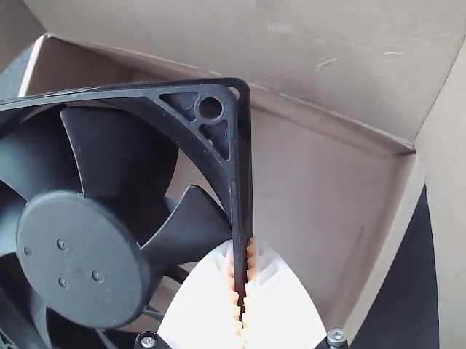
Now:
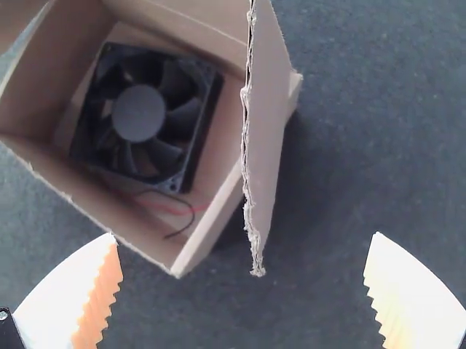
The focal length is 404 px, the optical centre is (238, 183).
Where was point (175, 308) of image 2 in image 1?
out of view
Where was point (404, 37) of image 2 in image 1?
out of view
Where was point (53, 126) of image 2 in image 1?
hidden
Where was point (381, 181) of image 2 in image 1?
out of view
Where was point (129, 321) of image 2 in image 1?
out of view
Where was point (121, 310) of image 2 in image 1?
out of view
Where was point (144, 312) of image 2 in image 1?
out of view
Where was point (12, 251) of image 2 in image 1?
out of view
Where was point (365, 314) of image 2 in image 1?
out of view
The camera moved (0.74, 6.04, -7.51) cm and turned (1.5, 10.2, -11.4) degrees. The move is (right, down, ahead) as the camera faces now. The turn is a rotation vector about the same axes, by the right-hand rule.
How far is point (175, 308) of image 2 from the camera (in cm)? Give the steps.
Match in image 1: out of view, so can't triangulate
Depth: about 29.5 cm
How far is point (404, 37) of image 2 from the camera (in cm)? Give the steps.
Match in image 1: out of view, so can't triangulate
Depth: about 28.1 cm
